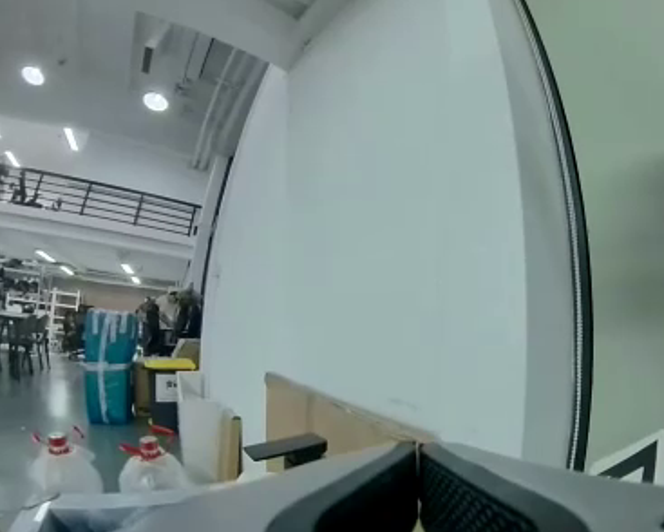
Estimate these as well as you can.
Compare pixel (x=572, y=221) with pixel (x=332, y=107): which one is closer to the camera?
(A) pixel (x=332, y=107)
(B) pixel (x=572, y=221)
B
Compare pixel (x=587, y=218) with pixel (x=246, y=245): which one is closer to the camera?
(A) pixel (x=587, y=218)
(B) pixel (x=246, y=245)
A
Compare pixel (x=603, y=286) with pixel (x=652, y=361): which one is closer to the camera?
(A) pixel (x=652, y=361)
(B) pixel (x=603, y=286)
A
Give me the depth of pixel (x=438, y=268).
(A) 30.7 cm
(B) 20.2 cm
A
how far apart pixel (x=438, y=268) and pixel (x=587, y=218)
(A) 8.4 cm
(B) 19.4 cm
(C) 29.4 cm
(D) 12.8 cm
C
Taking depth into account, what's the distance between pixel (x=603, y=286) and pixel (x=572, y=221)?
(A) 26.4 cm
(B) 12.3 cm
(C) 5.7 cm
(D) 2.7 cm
B
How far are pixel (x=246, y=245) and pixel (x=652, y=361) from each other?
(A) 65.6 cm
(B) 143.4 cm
B
